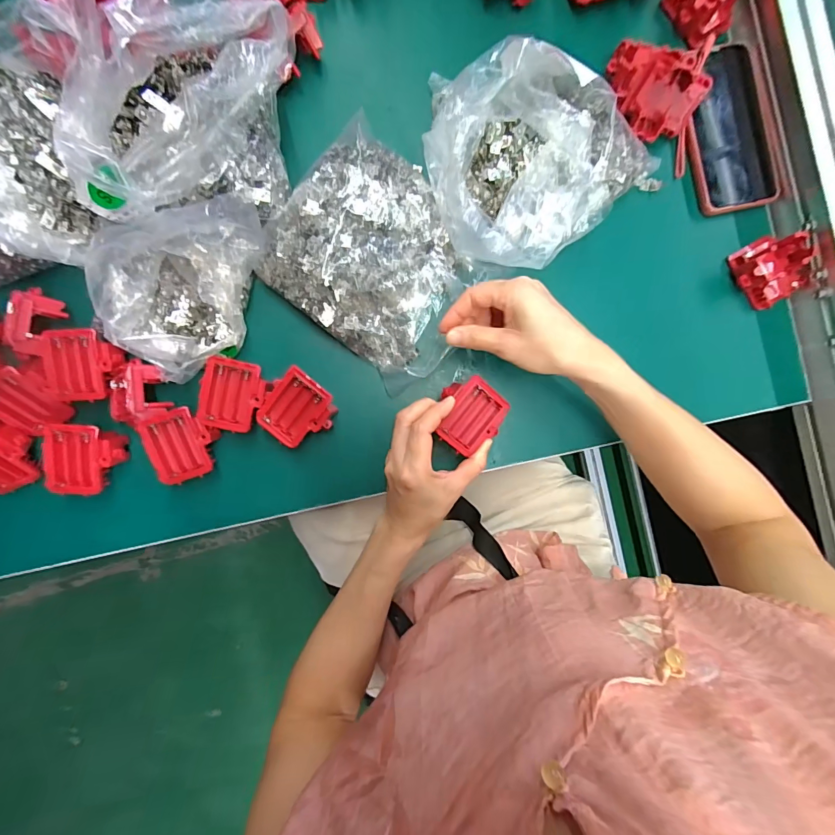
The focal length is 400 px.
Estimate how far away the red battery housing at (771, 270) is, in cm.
40.3
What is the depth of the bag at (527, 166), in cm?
36.8
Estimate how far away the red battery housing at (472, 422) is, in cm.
37.7
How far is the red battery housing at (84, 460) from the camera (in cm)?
37.8
